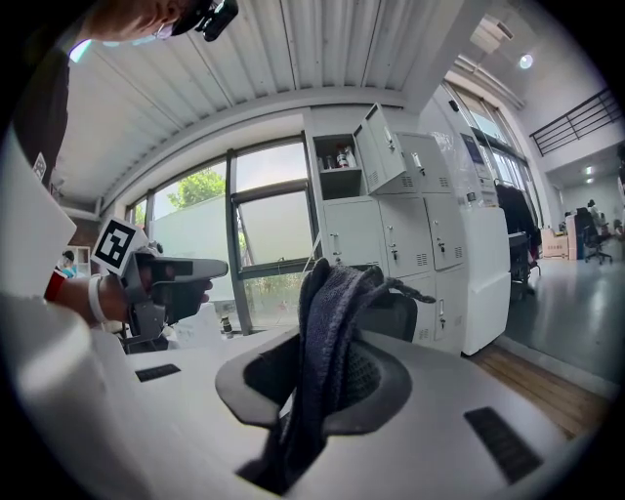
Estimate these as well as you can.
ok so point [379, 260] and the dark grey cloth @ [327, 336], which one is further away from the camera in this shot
Point [379, 260].
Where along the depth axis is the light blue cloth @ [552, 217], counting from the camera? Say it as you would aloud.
No light blue cloth visible.
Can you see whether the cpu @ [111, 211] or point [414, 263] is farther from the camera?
Cpu not found.
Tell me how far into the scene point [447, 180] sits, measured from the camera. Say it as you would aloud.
Seventy-two centimetres.
